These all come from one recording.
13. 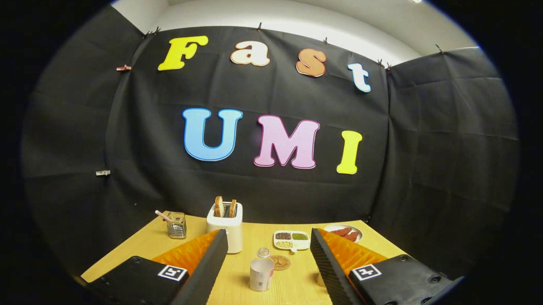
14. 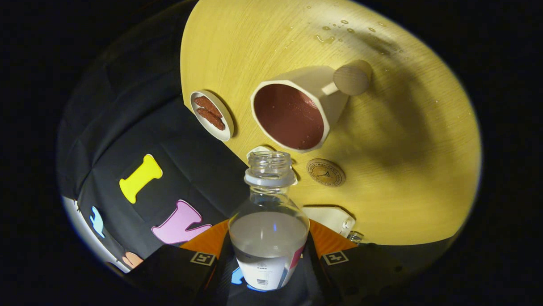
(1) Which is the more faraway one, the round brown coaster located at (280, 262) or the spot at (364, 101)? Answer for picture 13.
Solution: The spot at (364, 101).
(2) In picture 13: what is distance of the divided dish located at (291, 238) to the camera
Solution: 24.2 in.
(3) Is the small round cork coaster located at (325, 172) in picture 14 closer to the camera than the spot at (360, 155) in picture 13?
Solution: Yep.
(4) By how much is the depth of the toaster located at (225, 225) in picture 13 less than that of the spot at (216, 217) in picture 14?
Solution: 3.0 in.
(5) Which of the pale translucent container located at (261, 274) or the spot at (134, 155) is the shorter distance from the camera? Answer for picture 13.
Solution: The pale translucent container located at (261, 274).
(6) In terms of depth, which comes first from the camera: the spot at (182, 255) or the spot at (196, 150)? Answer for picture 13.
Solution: The spot at (182, 255).
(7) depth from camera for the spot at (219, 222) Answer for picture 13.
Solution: 18.8 in.
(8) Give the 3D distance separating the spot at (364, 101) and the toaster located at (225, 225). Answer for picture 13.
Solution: 46.1 in.
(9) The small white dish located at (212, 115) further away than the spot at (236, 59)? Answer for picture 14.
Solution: Yep.
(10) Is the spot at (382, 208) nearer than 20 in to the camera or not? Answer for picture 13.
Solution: Nope.
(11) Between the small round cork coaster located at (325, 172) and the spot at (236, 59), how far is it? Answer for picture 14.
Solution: 12.1 in.
